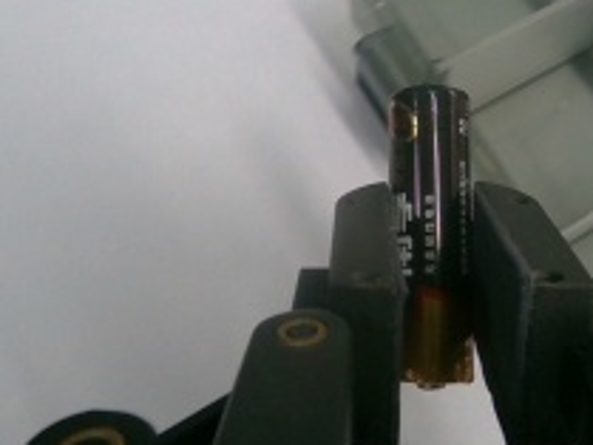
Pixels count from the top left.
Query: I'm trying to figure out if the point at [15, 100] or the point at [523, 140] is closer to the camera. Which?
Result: The point at [523, 140] is closest.
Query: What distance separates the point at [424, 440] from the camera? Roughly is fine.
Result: It's roughly 16 centimetres from the lens.
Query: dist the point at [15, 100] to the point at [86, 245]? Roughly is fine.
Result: Looks like 6 centimetres.
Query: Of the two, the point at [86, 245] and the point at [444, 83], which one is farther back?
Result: The more distant is the point at [86, 245].
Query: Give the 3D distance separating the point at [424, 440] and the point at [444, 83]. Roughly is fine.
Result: My estimate is 9 centimetres.
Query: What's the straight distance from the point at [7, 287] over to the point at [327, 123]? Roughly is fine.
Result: About 11 centimetres.
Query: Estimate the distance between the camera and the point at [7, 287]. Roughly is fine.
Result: Roughly 19 centimetres from the viewpoint.
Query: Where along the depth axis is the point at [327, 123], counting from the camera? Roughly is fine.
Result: It's roughly 19 centimetres from the lens.
